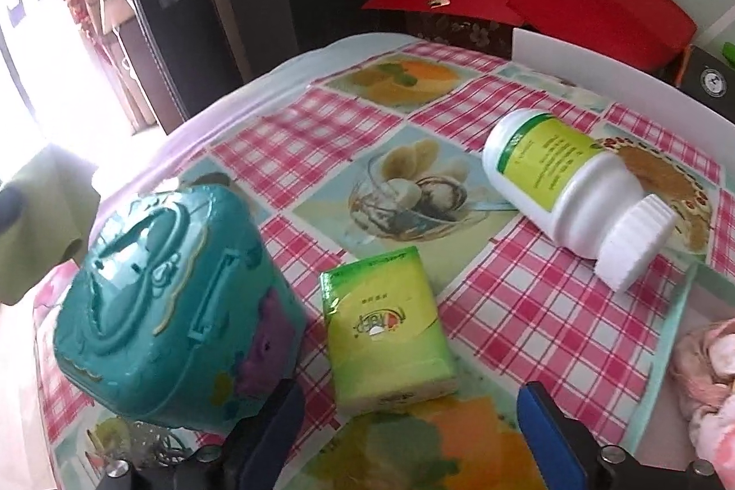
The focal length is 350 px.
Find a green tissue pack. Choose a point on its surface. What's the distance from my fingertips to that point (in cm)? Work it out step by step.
Where the fingertips would meet: at (410, 386), depth: about 12.9 cm
Green tissue pack: at (387, 346), depth: about 12.9 cm
Forward = object depth - fingertip depth = 12.9 - 12.9 = 0.0 cm
Right of the fingertips: about -0.9 cm
Down from the fingertips: about -1.5 cm
Straight-line distance = sqrt(forward^2 + right^2 + down^2) = sqrt(0.0^2 + (-0.9)^2 + (-1.5)^2) = 1.7 cm
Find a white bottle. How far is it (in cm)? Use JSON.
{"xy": [574, 187], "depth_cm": 13.8}
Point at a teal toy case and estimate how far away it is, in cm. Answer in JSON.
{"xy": [181, 324], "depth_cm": 7.5}
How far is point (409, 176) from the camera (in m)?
0.219
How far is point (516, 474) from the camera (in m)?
0.119
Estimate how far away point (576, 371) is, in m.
0.140
